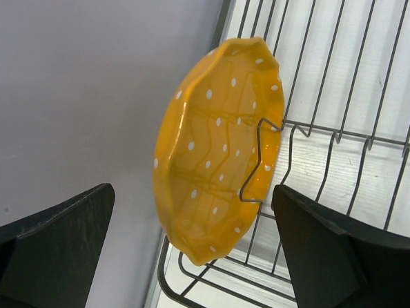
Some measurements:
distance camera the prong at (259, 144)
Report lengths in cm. 27.1 cm
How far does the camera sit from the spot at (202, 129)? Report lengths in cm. 20.4 cm
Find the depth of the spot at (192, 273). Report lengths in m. 0.348 m
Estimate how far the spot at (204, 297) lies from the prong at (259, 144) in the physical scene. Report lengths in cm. 21.3 cm
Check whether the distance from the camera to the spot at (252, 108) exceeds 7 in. Yes
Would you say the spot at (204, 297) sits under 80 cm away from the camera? Yes
